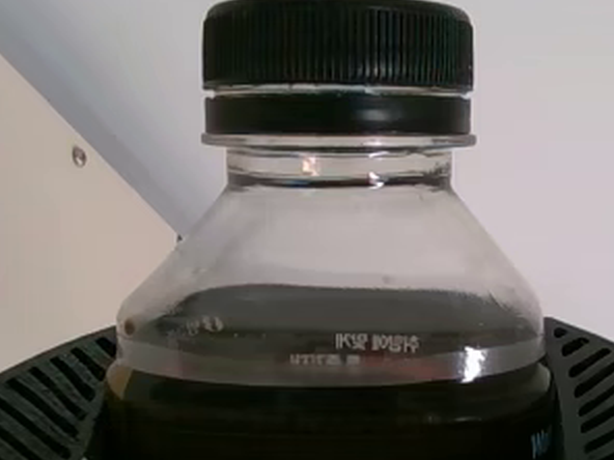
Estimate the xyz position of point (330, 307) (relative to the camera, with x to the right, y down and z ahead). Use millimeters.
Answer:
(3, 10, 98)

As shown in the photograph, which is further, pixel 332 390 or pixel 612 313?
pixel 612 313

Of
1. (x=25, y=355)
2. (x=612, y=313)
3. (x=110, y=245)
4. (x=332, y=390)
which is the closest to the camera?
(x=332, y=390)

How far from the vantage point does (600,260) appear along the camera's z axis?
2.403ft

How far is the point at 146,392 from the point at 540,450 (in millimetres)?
51

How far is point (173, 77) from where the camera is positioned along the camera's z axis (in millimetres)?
650

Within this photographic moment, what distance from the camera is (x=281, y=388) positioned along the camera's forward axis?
3.67 inches

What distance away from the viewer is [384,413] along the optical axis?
0.298ft

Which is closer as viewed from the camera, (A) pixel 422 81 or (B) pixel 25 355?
(A) pixel 422 81

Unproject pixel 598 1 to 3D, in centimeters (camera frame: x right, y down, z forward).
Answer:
(19.6, -15.3, 54.4)

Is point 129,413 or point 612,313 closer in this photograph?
point 129,413

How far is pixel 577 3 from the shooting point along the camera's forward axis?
54.7 cm

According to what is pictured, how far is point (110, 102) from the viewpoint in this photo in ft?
2.213

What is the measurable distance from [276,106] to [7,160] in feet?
1.607

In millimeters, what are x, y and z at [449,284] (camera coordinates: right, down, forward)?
(18, 7, 101)

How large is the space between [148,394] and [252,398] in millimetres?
14

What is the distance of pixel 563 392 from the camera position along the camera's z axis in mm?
104

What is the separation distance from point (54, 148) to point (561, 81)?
0.369m

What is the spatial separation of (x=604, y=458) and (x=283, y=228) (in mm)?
49

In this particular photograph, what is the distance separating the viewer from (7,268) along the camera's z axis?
0.534 m

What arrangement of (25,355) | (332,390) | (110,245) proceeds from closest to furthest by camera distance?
(332,390)
(25,355)
(110,245)

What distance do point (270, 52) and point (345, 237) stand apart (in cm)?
2.4

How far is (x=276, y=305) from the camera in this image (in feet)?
0.324
